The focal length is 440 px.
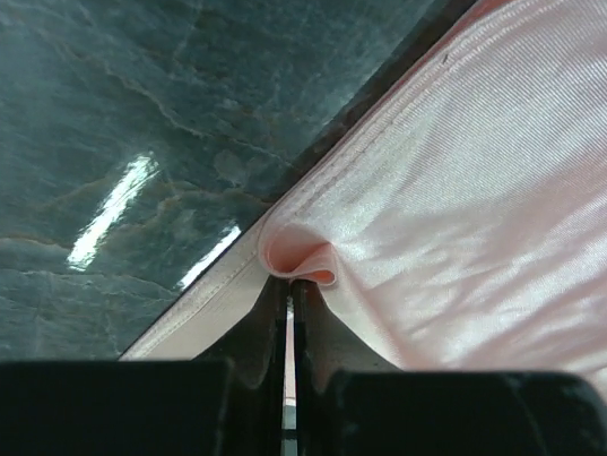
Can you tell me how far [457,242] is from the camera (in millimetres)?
151

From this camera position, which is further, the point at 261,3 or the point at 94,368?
the point at 261,3

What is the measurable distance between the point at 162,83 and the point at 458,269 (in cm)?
12.5

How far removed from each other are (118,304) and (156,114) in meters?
0.08

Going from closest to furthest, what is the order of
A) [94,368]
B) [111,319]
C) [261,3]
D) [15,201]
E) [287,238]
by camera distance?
[94,368], [261,3], [15,201], [287,238], [111,319]

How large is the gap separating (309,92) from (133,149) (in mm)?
41

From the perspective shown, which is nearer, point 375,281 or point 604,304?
point 375,281

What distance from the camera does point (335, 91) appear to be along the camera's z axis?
95mm

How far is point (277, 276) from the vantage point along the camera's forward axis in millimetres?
140

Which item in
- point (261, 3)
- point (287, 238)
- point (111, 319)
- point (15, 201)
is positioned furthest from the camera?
point (111, 319)

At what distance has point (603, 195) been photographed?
14.7 centimetres

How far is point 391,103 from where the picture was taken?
10.1 centimetres

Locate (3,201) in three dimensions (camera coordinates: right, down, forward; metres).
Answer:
(-0.070, -0.006, 0.102)

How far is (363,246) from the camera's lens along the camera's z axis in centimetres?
14.1

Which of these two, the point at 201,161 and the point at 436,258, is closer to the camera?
the point at 201,161

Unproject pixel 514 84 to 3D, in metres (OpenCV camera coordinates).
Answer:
(0.049, -0.034, 0.103)

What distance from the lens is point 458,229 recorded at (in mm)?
144

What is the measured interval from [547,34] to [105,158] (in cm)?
10.0

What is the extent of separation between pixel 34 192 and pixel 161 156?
31mm

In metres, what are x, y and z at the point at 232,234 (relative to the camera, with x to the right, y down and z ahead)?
(-0.020, 0.002, 0.127)

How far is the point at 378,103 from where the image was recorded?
10.0 centimetres

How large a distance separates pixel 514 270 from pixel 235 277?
11.2 cm

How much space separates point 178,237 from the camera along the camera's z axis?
4.86 inches
